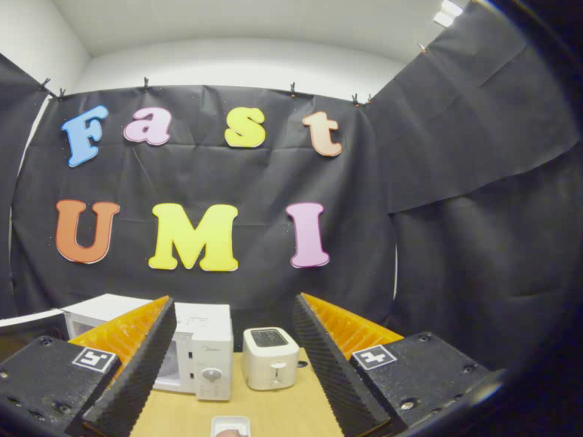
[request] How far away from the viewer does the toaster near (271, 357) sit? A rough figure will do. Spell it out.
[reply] fifty centimetres
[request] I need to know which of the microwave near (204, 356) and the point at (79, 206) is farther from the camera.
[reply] the point at (79, 206)
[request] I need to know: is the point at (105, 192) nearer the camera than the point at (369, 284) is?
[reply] yes
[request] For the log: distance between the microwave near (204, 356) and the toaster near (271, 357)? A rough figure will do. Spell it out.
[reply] eighteen centimetres
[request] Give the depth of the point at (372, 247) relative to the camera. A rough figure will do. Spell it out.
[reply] one hundred eight centimetres
